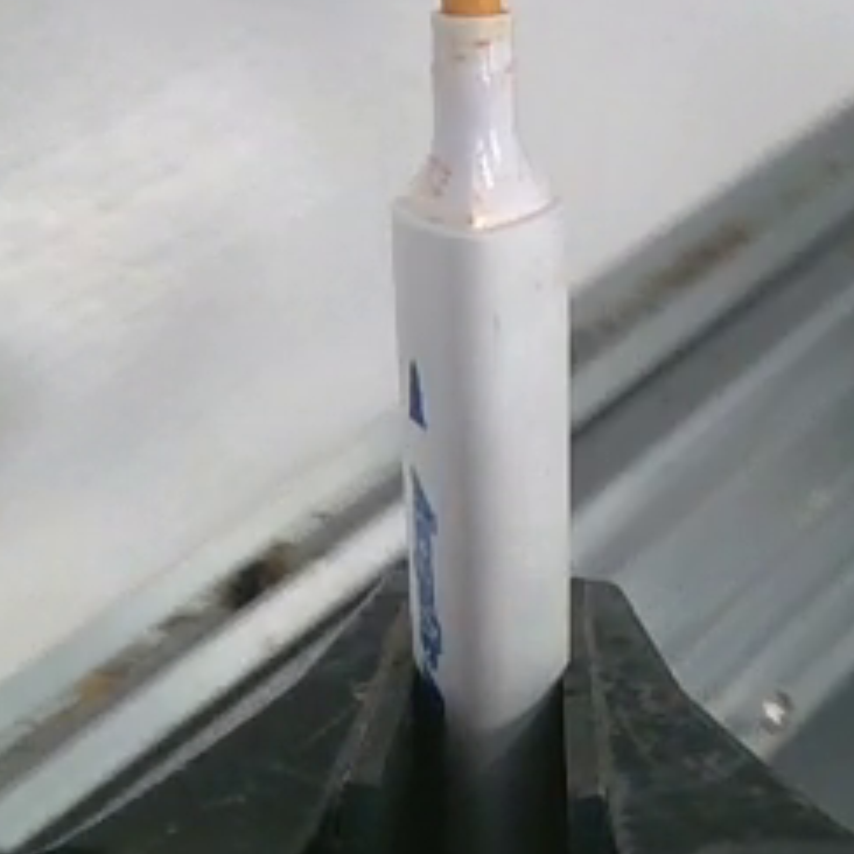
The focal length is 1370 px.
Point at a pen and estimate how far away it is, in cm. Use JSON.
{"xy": [484, 320], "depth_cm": 9.9}
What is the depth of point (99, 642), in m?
0.213
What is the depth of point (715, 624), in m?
0.306
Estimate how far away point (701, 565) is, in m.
0.300
